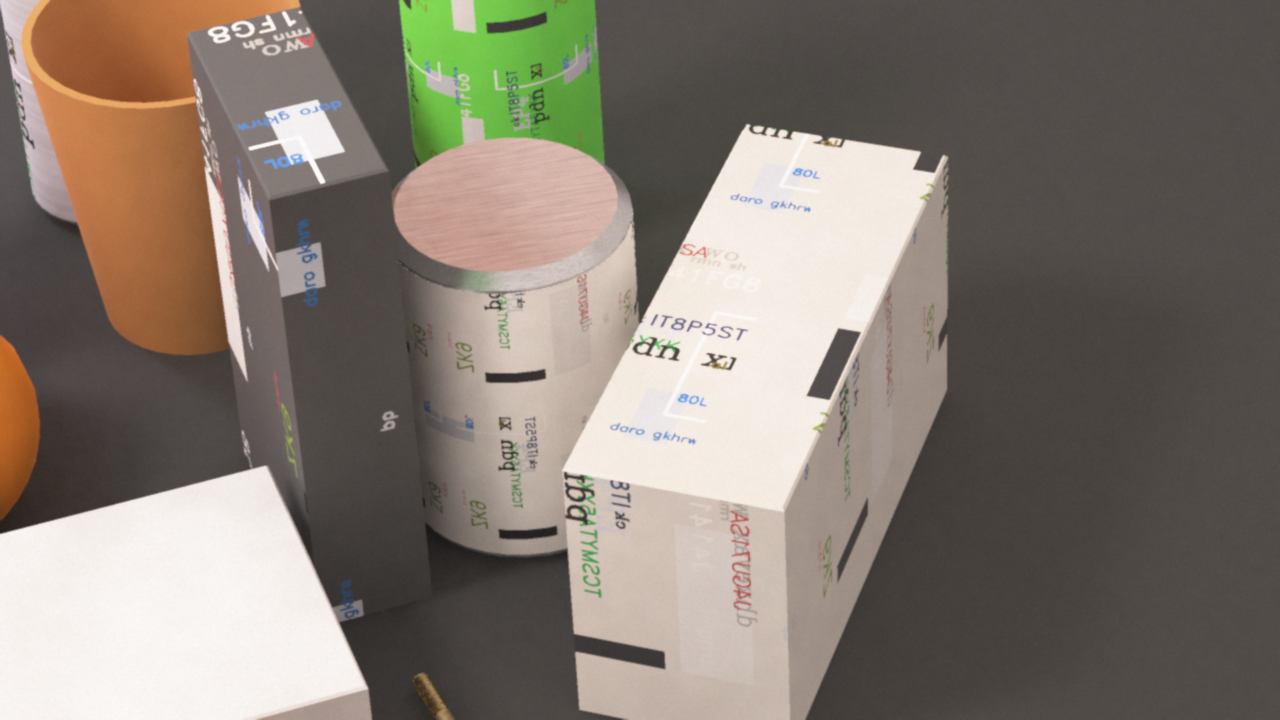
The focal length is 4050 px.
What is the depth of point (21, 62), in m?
1.34
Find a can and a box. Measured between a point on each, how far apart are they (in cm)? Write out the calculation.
Can: pixel (510, 330), depth ≈ 117.2 cm
Box: pixel (759, 432), depth ≈ 112.9 cm
Difference in the image plane ≈ 7.6 cm
Depth difference = 117.2 - 112.9 = 4.3 cm
Total distance = sqrt(difference in the image plane^2 + depth difference^2) = sqrt(7.6^2 + 4.3^2) = 8.7 cm
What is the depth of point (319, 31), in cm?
146.1
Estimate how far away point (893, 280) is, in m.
1.19
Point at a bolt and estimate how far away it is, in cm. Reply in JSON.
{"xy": [431, 698], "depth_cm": 117.6}
